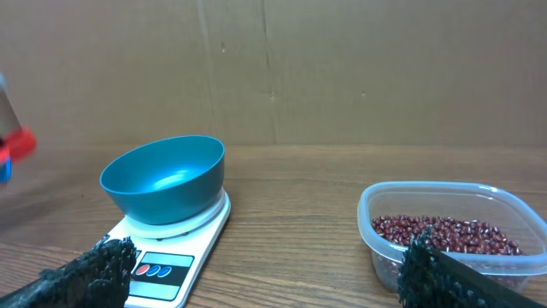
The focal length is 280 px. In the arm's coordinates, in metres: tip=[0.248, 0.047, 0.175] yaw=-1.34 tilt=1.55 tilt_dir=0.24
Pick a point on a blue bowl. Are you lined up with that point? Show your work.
Blue bowl: pixel (162, 180)
Where the gripper would land, going straight down: below the picture
Offset right in the picture ≈ -0.194 m
Offset up in the picture ≈ 0.313 m
Picture right, in the arm's axes = (cos(yaw), sin(yaw)) = (cos(-1.34), sin(-1.34)) = (0.229, -0.973)
Picture up, in the arm's axes = (-sin(yaw), cos(yaw)) = (0.973, 0.229)
Move = offset right × picture right + offset up × picture up = -0.194 × (0.229, -0.973) + 0.313 × (0.973, 0.229) = (0.260, 0.260) m
New position = tip + move = (0.248, 0.047) + (0.260, 0.260) = (0.508, 0.307) m
Length of the move = √(0.260² + 0.260²) = 0.368 m
Lined up (within 0.02 m)? 0.368 ≥ 0.02, so no
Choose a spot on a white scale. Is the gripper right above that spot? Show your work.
White scale: pixel (173, 246)
Where the gripper would land, going straight down: below the picture
Offset right in the picture ≈ -0.137 m
Offset up in the picture ≈ 0.184 m
Picture right, in the arm's axes = (cos(yaw), sin(yaw)) = (cos(-1.34), sin(-1.34)) = (0.229, -0.973)
Picture up, in the arm's axes = (-sin(yaw), cos(yaw)) = (0.973, 0.229)
Move = offset right × picture right + offset up × picture up = -0.137 × (0.229, -0.973) + 0.184 × (0.973, 0.229) = (0.148, 0.175) m
New position = tip + move = (0.248, 0.047) + (0.148, 0.175) = (0.396, 0.222) m
Length of the move = √(0.148² + 0.175²) = 0.229 m
Lined up (within 0.02 m)? 0.229 ≥ 0.02, so no
